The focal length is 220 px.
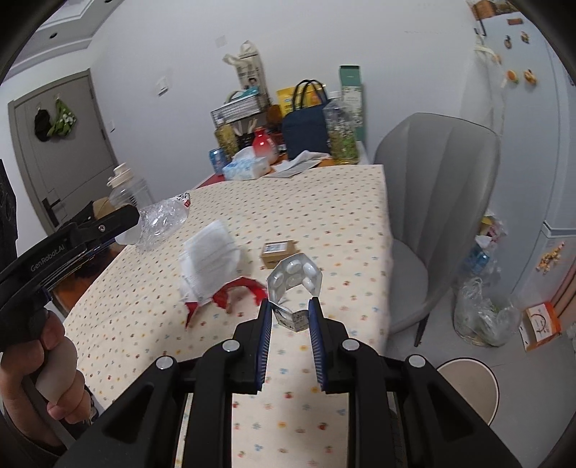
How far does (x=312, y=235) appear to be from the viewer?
378mm

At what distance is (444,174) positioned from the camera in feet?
1.624

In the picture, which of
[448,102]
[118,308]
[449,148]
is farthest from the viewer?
[448,102]

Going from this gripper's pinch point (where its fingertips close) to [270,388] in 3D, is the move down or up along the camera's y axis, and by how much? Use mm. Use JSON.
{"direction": "down", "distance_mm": 107}

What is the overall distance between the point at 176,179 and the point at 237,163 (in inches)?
37.12

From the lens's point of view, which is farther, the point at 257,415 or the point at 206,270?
the point at 206,270

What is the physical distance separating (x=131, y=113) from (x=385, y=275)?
1.861 m

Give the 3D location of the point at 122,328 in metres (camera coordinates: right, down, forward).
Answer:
(-0.292, 0.143, 0.290)

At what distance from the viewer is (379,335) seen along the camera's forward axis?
21.8 centimetres

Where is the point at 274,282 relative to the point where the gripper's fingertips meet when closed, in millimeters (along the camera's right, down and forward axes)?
(-9, -15, 2)

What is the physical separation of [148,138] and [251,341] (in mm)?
1720

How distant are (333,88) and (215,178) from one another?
68.2cm

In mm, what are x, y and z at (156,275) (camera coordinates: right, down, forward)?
(-268, 59, 392)

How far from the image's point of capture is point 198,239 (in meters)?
0.315

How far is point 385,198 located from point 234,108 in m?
0.820

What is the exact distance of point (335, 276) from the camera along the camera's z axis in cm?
29.4

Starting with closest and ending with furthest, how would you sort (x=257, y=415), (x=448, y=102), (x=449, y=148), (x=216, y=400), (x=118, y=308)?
1. (x=216, y=400)
2. (x=257, y=415)
3. (x=118, y=308)
4. (x=449, y=148)
5. (x=448, y=102)

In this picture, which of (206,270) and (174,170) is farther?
(174,170)

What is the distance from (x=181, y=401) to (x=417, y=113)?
0.867 m

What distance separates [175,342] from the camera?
0.257m

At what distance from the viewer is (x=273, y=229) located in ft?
1.389

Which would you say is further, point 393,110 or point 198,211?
point 393,110

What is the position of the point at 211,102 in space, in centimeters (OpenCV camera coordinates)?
(-42.3, -80.2, 98.0)

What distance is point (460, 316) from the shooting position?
746 mm

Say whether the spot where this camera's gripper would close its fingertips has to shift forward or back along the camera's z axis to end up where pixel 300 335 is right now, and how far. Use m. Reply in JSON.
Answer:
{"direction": "forward", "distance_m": 0.107}

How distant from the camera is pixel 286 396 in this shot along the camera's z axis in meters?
0.181

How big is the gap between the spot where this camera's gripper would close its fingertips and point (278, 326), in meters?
0.135
